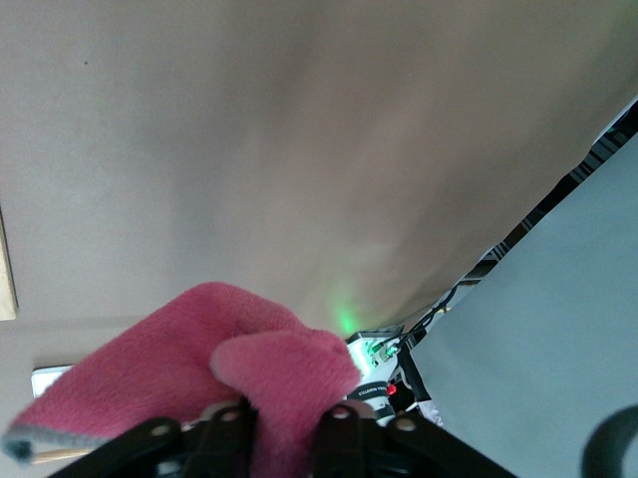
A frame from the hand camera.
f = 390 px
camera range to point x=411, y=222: 65.6 centimetres
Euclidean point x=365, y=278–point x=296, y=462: 65.1 centimetres
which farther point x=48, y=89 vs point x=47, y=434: point x=48, y=89
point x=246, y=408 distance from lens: 12.3 centimetres
